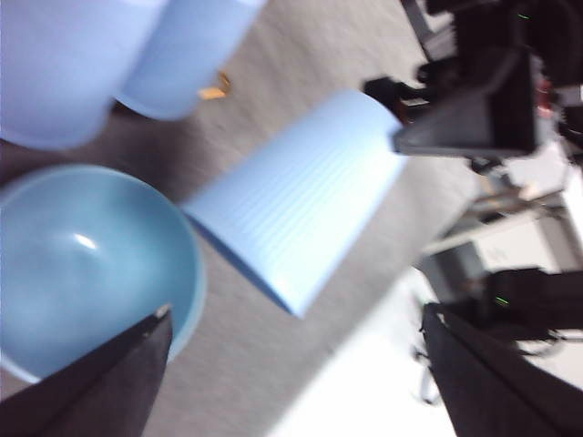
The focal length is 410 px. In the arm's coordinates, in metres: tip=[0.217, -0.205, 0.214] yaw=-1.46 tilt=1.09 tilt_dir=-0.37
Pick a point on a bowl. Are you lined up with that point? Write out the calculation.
Bowl: pixel (100, 250)
Spot straight below the gripper: (85, 396)
Gap right in the picture ≈ -0.019 m, after correcting for the viewing angle (in raw pixels, the point is right of the landing spot)
Gap up in the picture ≈ 0.083 m
Picture right, in the arm's axes = (cos(yaw), sin(yaw)) = (cos(-1.46), sin(-1.46)) = (0.111, -0.994)
Picture up, in the arm's axes = (-sin(yaw), cos(yaw)) = (0.994, 0.111)
Move = gap right × picture right + gap up × picture up = -0.019 × (0.111, -0.994) + 0.083 × (0.994, 0.111) = (0.080, 0.028) m
Target = tip + move = (0.217, -0.205) + (0.080, 0.028) = (0.297, -0.177) m
Length of the move = √(0.080² + 0.028²) = 0.085 m
Lined up (within 0.02 m)? 0.085 ≥ 0.02, so no
